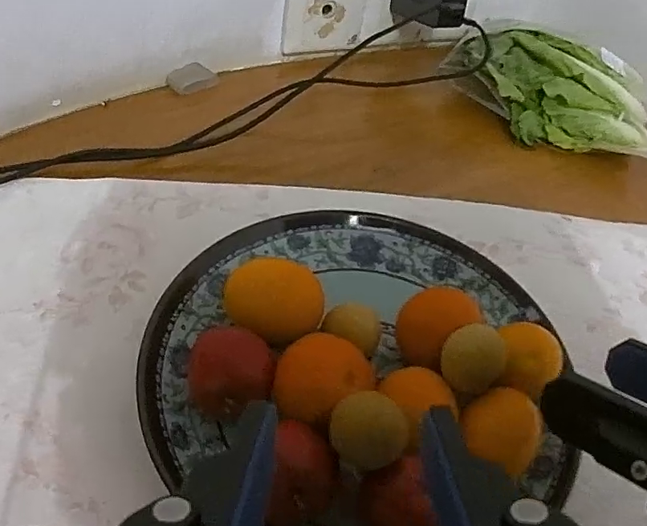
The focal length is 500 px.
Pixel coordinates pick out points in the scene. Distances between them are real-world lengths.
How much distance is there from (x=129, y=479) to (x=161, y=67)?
319 mm

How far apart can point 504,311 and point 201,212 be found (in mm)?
163

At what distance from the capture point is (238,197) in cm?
27.2

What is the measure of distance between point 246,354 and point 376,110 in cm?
27.5

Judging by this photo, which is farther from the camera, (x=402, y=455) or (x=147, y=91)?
(x=147, y=91)

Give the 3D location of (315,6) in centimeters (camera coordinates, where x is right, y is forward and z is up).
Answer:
(-0.9, 40.5, 23.3)

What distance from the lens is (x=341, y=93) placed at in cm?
39.2

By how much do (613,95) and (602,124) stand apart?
0.039 meters

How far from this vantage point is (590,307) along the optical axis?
0.247 m

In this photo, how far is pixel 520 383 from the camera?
0.551ft

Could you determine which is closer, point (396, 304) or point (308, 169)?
point (396, 304)

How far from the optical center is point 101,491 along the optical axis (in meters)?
0.146

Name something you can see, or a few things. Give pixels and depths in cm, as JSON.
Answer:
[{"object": "brown-green round fruit", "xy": [368, 430], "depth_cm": 13.6}]

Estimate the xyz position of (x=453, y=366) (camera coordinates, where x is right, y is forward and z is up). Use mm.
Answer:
(45, 163, -36)

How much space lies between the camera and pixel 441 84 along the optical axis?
44.1 centimetres

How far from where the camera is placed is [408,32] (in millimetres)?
488

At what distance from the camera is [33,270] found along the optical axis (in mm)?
212

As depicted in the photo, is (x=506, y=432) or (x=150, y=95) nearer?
(x=506, y=432)
